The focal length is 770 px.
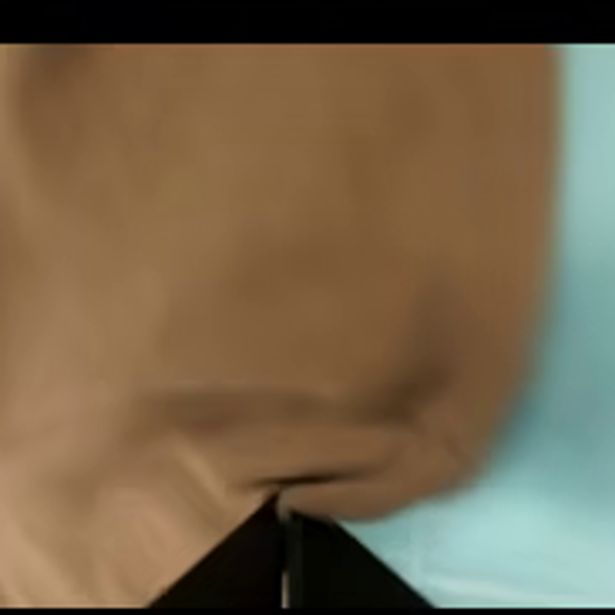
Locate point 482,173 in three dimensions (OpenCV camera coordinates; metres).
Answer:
(0.030, -0.023, 0.138)

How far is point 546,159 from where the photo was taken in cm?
13.2

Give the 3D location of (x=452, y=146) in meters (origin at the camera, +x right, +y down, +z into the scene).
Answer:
(0.025, -0.028, 0.138)

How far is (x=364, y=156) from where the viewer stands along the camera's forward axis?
0.145 meters

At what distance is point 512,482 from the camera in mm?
158

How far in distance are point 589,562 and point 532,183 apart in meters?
0.079

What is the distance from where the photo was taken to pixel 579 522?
0.154 m

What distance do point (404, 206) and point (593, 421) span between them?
0.175 feet

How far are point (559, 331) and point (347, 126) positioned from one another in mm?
54

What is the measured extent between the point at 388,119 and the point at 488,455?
7.0cm

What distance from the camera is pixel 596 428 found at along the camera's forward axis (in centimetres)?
14.5

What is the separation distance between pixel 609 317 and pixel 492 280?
0.021 m

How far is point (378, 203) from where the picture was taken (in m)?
0.148

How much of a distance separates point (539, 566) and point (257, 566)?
0.061 meters

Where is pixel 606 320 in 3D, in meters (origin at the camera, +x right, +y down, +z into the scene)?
(0.052, 0.002, 0.137)

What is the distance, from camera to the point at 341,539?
160mm

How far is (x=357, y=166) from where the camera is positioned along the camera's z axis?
146 mm

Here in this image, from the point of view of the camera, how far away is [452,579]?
0.173m
